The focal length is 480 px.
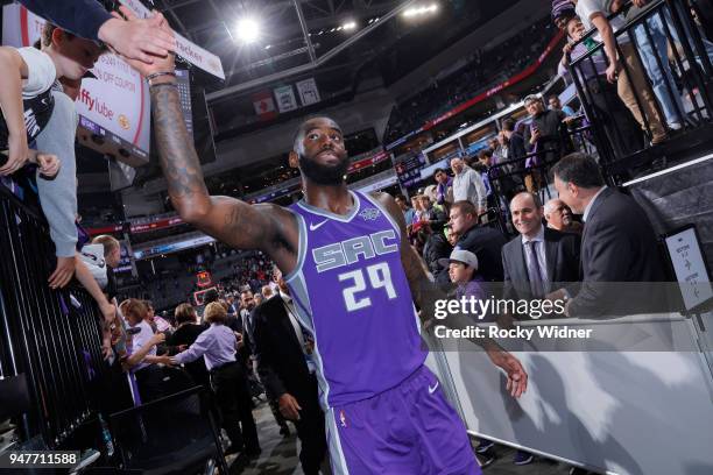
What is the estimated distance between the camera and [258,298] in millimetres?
9680

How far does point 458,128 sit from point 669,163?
2104 centimetres

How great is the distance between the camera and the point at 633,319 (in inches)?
111

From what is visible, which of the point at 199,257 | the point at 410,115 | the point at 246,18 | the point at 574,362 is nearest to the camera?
the point at 574,362

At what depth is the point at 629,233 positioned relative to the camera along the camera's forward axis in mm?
3025

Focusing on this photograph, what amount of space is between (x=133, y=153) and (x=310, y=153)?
282cm

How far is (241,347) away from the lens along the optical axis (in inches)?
319

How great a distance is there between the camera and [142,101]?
15.9 feet

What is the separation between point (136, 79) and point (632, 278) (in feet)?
15.4

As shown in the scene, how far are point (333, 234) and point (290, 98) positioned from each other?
20930mm

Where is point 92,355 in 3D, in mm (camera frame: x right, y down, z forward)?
(-1304, 584, 2387)

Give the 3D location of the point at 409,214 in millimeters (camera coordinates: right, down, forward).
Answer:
(1114, -477, 10148)

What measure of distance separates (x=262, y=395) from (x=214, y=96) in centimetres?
867

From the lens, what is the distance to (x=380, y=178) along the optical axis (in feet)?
103

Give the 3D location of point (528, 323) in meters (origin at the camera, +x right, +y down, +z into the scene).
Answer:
(1.27, 0.63, 3.57)

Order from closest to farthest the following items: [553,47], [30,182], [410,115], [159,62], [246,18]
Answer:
[159,62], [30,182], [246,18], [553,47], [410,115]

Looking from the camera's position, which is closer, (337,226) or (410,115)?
(337,226)

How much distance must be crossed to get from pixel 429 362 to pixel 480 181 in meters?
3.90

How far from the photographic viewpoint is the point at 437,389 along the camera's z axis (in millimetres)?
2133

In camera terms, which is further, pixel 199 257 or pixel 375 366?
pixel 199 257

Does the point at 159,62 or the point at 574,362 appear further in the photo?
the point at 574,362

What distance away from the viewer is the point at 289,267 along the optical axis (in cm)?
213

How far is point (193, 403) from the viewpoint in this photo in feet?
13.3
